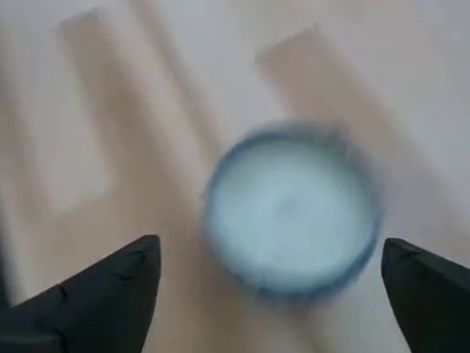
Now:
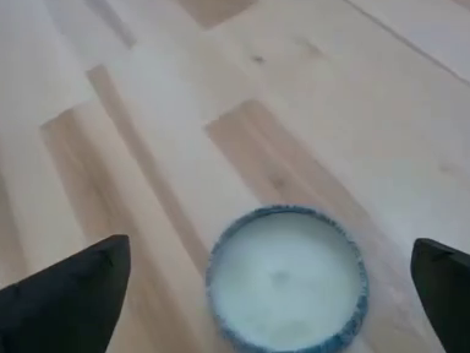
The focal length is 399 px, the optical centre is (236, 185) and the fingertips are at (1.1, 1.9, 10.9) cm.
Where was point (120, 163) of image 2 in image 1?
[150, 79]
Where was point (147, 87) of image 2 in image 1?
out of view
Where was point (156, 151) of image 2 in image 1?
[193, 71]
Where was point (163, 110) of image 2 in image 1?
[205, 27]
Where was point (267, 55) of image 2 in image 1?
out of view
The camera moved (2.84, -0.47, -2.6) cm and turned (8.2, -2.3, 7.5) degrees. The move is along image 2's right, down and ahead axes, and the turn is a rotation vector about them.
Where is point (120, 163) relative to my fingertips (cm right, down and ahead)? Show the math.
Match in image 1: (150, 79)
Lens distortion: small
Corrected for the turn = (150, 79) rotated by (-8.2, 2.3, -7.5) degrees = (160, 149)
Parallax in x = 160 - 120 = 40 px
Pixels from centre = 160 - 236 = -76 px
Depth = (focal length × move right - pixels from centre × move ahead) / parallax = (399 × 2.84 - (-76) × (-2.6)) / 40 = (1133.16 - 197.6) / 40 = 935.56 / 40 = 23.4 cm
Right of the camera = (x - centre x) × depth / focal length = (120 - 236) × 23.4 / 399 = -6.8 cm
Down from the camera = (y - centre y) × depth / focal length = (163 - 185) × 23.4 / 399 = -1.3 cm
Offset = (right, down, depth) - fingertips = (-6.8, -1.3, 23.4) - (1.1, 1.9, 10.9) = (-7.9, -3.2, 12.5) cm
If I closed now, would that point be between the fingertips? no
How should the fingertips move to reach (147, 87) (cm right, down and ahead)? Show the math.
Match in image 1: out of view, so can't triangulate
Depth ≈ 26.1 cm
Right of the camera = (x - centre x) × depth / focal length = (147 - 236) × 26.1 / 399 = -5.8 cm
Down from the camera = (y - centre y) × depth / focal length = (87 - 185) × 26.1 / 399 = -6.4 cm
Offset = (right, down, depth) - fingertips = (-5.8, -6.4, 26.1) - (1.1, 1.9, 10.9) = (-6.9, -8.3, 15.2) cm
If I closed now, would that point be between the fingertips? no
